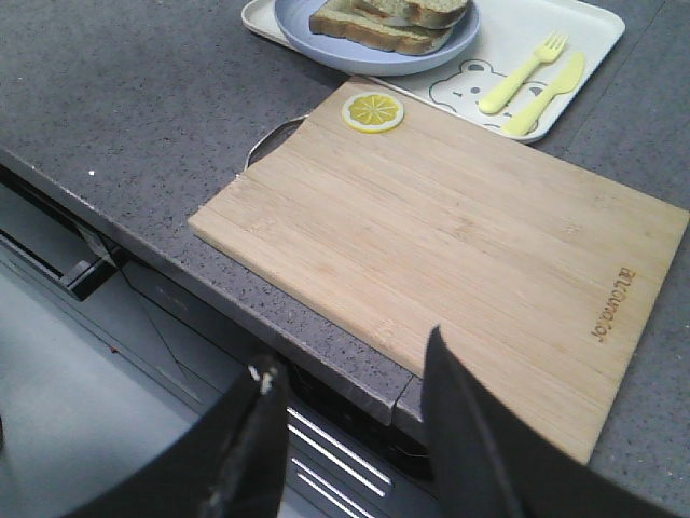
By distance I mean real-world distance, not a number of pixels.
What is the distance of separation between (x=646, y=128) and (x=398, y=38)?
0.26 metres

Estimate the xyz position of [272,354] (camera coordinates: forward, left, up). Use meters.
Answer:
(0.485, 0.064, -0.099)

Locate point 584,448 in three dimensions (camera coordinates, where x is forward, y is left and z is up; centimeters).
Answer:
(32.1, -14.6, -12.1)

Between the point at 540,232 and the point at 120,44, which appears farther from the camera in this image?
the point at 120,44

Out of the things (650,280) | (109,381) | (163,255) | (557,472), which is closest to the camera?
(557,472)

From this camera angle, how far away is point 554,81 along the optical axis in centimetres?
54.9

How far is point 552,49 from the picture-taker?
57.9cm

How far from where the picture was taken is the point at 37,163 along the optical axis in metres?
0.49

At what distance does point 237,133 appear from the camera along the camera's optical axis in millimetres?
515

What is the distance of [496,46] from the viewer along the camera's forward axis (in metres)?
0.59

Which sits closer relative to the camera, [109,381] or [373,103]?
[373,103]

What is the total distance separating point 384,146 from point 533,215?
14.2 centimetres

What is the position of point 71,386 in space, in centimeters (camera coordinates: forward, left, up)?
(121.9, 61.5, -31.9)

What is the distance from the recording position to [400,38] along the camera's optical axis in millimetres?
551

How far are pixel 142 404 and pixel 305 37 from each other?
0.93 m

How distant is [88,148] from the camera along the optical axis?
19.81 inches

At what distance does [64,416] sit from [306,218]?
3.389ft

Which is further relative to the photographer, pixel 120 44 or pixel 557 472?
pixel 120 44

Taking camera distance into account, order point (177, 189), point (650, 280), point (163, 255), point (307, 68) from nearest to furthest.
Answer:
point (650, 280)
point (163, 255)
point (177, 189)
point (307, 68)

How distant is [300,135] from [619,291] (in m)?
0.29

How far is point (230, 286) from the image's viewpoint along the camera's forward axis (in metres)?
0.41

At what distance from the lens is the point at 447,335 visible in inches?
14.35

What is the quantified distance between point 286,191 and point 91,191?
6.91 inches
